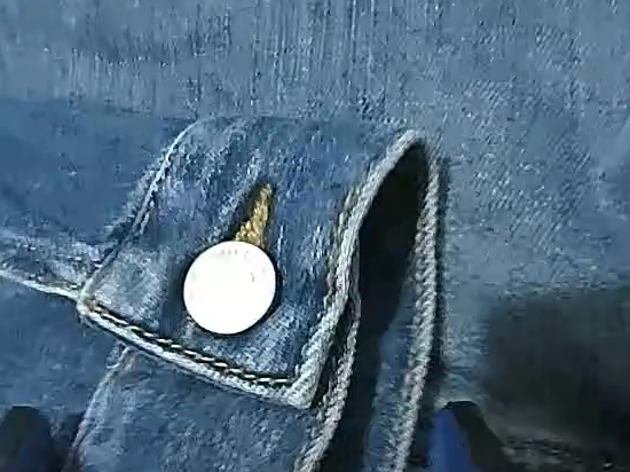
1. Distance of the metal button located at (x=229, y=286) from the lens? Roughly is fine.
Roughly 0.11 metres
